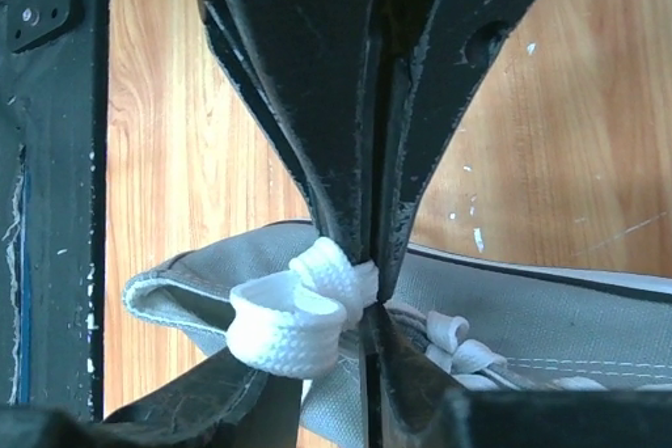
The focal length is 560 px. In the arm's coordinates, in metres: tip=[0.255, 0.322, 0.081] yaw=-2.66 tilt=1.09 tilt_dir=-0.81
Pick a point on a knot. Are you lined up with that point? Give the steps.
Knot: at (299, 304)
Spot straight below the gripper: (426, 313)
Offset right in the picture ≈ 0.017 m, after correcting for the viewing angle (in raw pixels, the point is left of the landing spot)
Offset up in the picture ≈ -0.001 m
Picture right, in the arm's axes = (cos(yaw), sin(yaw)) = (cos(-2.66), sin(-2.66)) = (-0.886, -0.463)
Picture up, in the arm's axes = (-sin(yaw), cos(yaw)) = (0.463, -0.886)
Move = offset right × picture right + offset up × picture up = 0.017 × (-0.886, -0.463) + (-0.001) × (0.463, -0.886) = (-0.016, -0.007) m
Goal = tip + move = (0.255, 0.322) + (-0.016, -0.007) = (0.239, 0.315) m
Length of the move = √((-0.016)² + (-0.007)²) = 0.017 m
Lined up (within 0.02 m)? 0.017 < 0.02, so yes
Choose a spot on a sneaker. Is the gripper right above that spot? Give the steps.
Sneaker: at (523, 326)
Spot straight below the gripper: (426, 313)
Offset right in the picture ≈ 0.042 m
Offset up in the picture ≈ -0.005 m
Picture right, in the arm's axes = (cos(yaw), sin(yaw)) = (cos(-2.66), sin(-2.66)) = (-0.886, -0.463)
Picture up, in the arm's axes = (-sin(yaw), cos(yaw)) = (0.463, -0.886)
Move = offset right × picture right + offset up × picture up = 0.042 × (-0.886, -0.463) + (-0.005) × (0.463, -0.886) = (-0.040, -0.015) m
Goal = tip + move = (0.255, 0.322) + (-0.040, -0.015) = (0.215, 0.307) m
Length of the move = √((-0.040)² + (-0.015)²) = 0.043 m
Lined up (within 0.02 m)? 0.043 ≥ 0.02, so no
